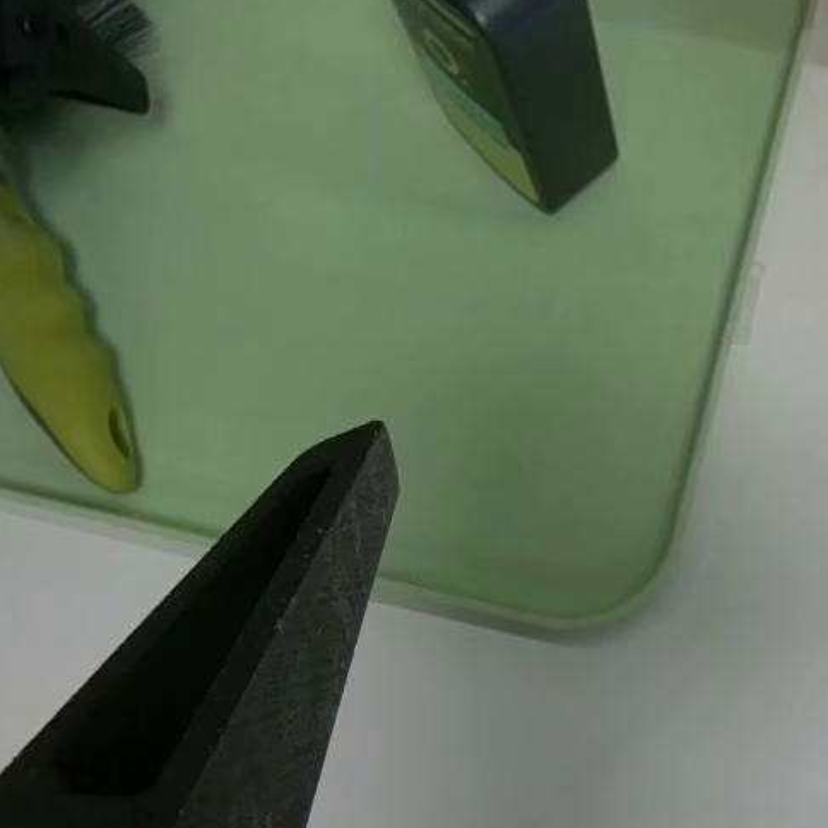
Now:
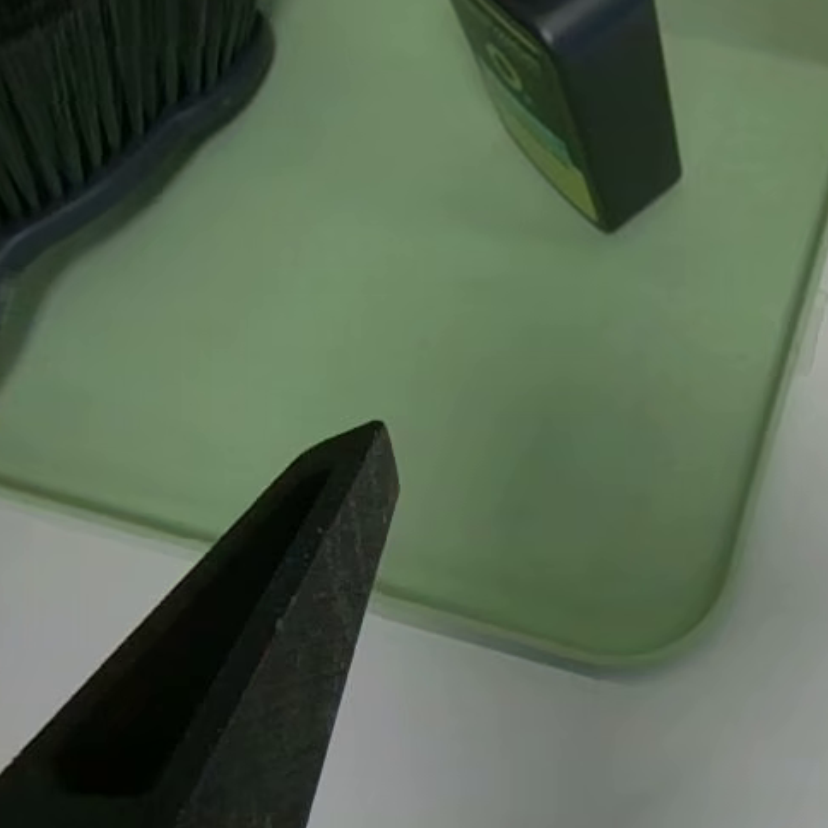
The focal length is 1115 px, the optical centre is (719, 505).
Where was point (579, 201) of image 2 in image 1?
[518, 182]
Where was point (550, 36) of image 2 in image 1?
[483, 19]
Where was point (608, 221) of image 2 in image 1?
[548, 202]
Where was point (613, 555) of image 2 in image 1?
[563, 523]
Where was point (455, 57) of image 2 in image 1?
[393, 46]
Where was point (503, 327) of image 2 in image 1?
[449, 307]
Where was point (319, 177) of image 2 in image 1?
[261, 166]
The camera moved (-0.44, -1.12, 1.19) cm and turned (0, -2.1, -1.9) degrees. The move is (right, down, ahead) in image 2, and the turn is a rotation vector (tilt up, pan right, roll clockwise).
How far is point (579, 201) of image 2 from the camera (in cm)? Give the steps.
Same point in image 1: (518, 182)
Lens distortion: small
Without the rotation = (518, 182) rotated by (0, 2.1, 1.9) degrees = (571, 178)
Shift in y = 178 − 201 = -23 px
Pixels from centre = 178 − 505 = -327 px
Depth = (focal length × move down − pixels from centre × move ahead) / shift = (1115 × (-1.12) − (-327) × 1.19) / (-23) = (-1248.8 − (-389.13)) / (-23) = -859.67 / (-23) = 37.4 cm
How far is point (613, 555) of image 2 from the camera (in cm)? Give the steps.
Same point in image 1: (563, 523)
Lens distortion: small
Without the rotation = (563, 523) rotated by (0, 2.1, 1.9) degrees = (604, 518)
Shift in y = 518 − 555 = -37 px
Pixels from centre = 518 − 505 = 13 px
Depth = (focal length × move down − pixels from centre × move ahead) / shift = (1115 × (-1.12) − 13 × 1.19) / (-37) = (-1248.8 − 15.47) / (-37) = -1264.27 / (-37) = 34.2 cm
